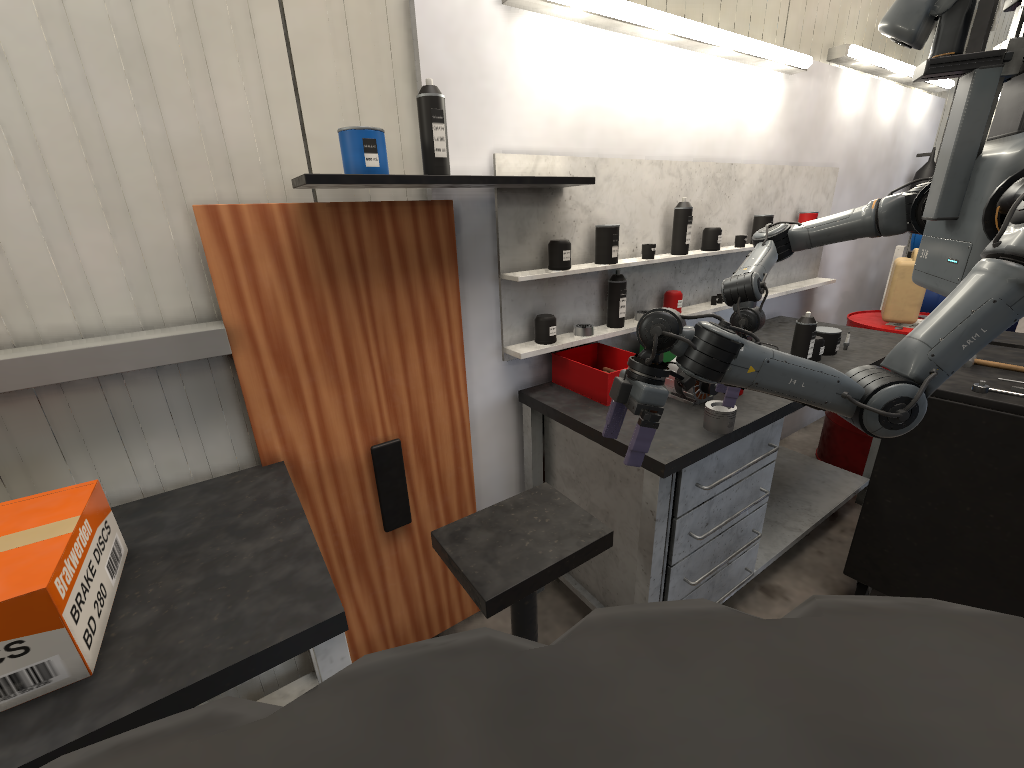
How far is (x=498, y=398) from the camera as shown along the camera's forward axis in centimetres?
154.6

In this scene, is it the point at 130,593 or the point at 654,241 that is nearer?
the point at 130,593

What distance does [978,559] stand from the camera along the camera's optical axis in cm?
138.4

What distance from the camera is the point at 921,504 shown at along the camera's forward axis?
4.800ft

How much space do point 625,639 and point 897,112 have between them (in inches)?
146.92

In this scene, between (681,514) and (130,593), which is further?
(681,514)

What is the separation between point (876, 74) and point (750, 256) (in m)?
2.176

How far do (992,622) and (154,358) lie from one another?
46.50 inches

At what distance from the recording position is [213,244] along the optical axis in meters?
0.965

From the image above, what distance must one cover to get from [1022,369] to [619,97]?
1558 millimetres

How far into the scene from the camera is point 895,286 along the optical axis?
225.6 centimetres

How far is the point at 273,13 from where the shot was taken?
37.71 inches

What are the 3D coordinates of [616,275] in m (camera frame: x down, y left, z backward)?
(-0.385, -0.371, -1.601)

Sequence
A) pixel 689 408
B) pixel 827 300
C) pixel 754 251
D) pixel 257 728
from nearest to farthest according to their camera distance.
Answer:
1. pixel 257 728
2. pixel 754 251
3. pixel 689 408
4. pixel 827 300

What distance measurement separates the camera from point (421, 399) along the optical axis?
4.434 feet

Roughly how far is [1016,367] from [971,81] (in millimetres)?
1189

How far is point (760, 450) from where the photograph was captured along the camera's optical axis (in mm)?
1405

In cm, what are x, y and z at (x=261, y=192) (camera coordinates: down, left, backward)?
(-43.8, 57.4, -103.3)

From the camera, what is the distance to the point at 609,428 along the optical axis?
82.9 cm

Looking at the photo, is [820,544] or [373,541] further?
[820,544]

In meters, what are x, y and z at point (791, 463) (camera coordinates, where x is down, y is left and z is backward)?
(0.423, -1.487, -2.400)

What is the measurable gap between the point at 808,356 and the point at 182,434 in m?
1.978

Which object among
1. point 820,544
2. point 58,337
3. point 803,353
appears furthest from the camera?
point 820,544
